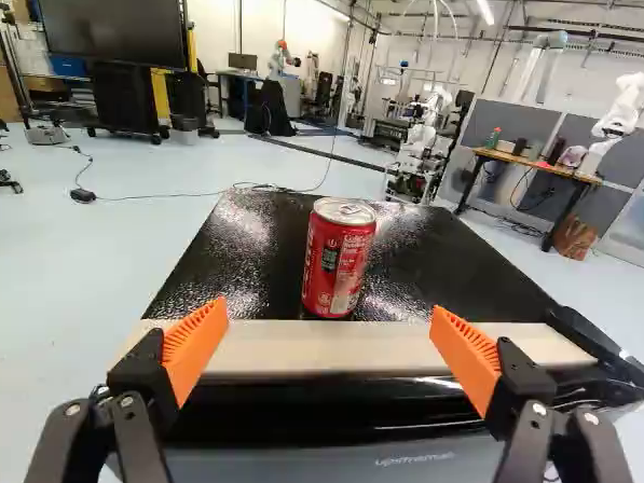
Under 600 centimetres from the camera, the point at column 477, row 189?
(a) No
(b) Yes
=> (b) Yes
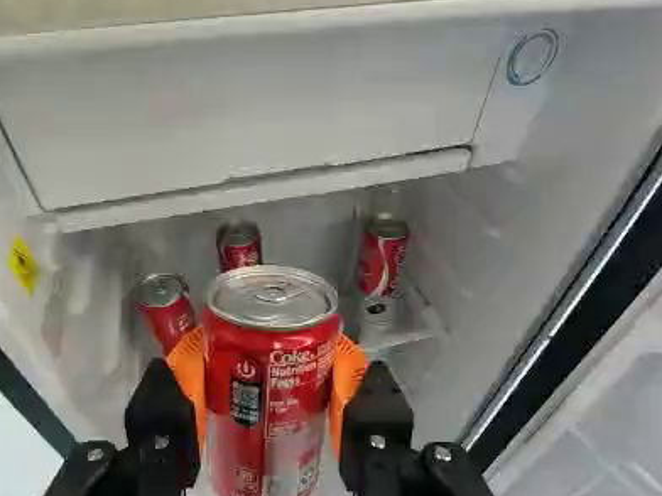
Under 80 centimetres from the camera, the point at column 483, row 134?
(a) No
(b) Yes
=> (b) Yes
